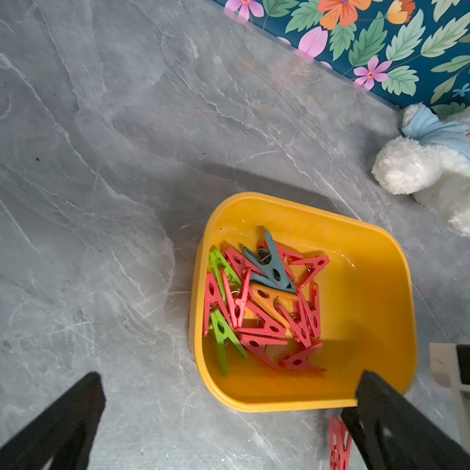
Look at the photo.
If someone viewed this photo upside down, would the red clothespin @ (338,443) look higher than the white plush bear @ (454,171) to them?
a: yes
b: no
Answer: a
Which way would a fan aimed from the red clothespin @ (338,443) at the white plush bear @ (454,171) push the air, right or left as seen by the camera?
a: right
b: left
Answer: a
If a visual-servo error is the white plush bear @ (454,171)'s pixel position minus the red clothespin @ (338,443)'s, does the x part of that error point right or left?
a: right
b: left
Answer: a
